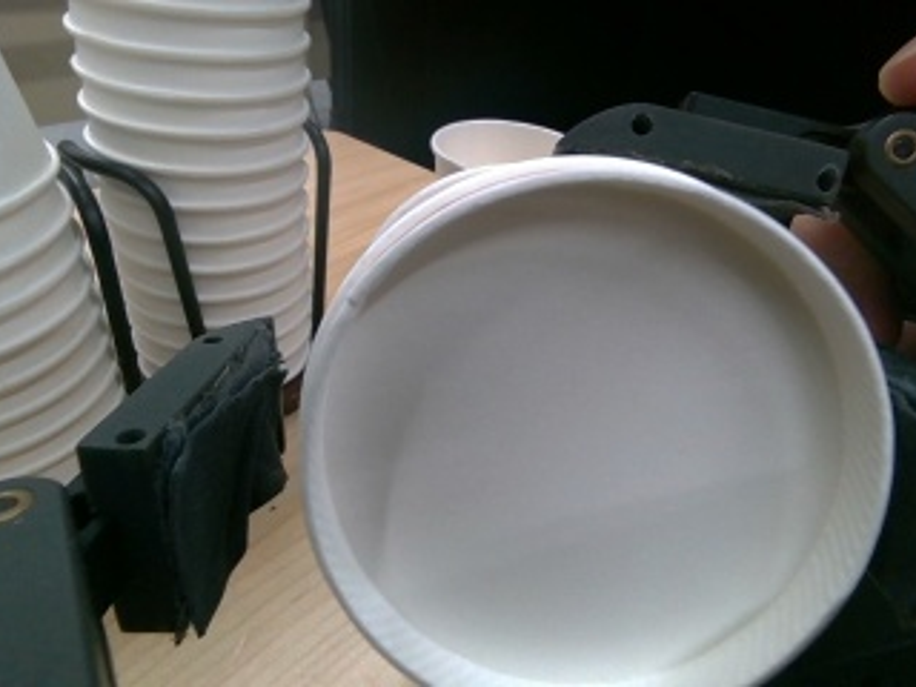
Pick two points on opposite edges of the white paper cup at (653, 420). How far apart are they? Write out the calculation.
Real size: about 7.0 cm
Edge pixels: (301, 420), (888, 420)
Size in the image = 888 - 301 = 587 px
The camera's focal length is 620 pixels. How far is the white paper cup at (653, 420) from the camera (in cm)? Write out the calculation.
Depth = focal length * real size / size in the image = 620 * 7.0 / 587 = 7.4 cm
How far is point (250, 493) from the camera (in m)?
0.083
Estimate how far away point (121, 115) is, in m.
0.220
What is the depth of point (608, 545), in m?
0.082
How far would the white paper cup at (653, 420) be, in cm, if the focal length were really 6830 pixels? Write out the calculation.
Depth = focal length * real size / size in the image = 6830 * 7.0 / 587 = 81.4 cm
